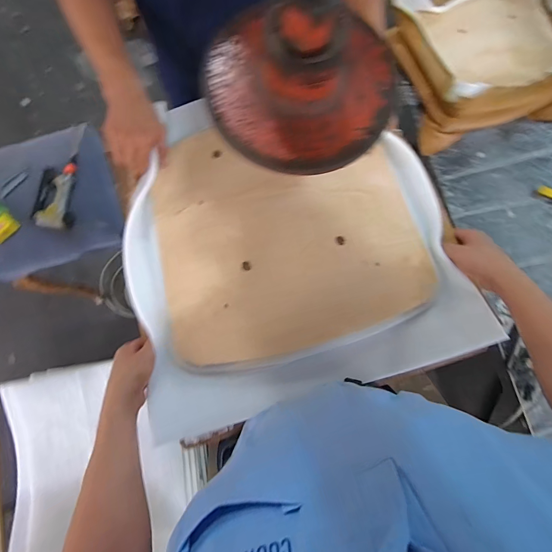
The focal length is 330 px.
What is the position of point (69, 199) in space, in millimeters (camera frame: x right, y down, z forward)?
(-674, -252, 1064)

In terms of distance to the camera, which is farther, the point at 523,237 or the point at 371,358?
the point at 523,237

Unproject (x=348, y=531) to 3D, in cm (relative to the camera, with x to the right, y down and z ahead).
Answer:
(4.5, 15.9, 20.8)

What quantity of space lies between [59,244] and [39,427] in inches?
27.12

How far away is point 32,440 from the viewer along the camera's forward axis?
3.982 ft

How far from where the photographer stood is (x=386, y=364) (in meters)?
0.586

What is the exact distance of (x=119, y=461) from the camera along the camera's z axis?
1.440 feet

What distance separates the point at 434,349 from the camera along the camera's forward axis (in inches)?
22.36

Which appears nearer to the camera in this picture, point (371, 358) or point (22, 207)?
point (371, 358)

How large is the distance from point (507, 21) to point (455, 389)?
4.623 ft

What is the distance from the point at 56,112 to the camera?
6.602 ft

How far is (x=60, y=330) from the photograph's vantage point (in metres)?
1.675

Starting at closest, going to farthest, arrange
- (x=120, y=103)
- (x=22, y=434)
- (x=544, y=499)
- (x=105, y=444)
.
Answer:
(x=544, y=499)
(x=105, y=444)
(x=120, y=103)
(x=22, y=434)

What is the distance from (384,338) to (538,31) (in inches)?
44.63

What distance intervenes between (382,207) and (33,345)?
1.871 m

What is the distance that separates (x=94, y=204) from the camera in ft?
3.610

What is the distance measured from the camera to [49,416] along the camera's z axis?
1.221 m

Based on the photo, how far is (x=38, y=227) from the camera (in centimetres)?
105.8

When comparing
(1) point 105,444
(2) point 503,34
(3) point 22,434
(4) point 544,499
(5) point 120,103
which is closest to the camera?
(4) point 544,499

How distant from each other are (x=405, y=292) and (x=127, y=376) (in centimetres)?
47.9

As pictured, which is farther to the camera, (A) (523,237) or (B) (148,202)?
(A) (523,237)

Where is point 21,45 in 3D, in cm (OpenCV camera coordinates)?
(-144.8, -131.6, 182.7)

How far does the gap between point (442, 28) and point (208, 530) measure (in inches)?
53.88
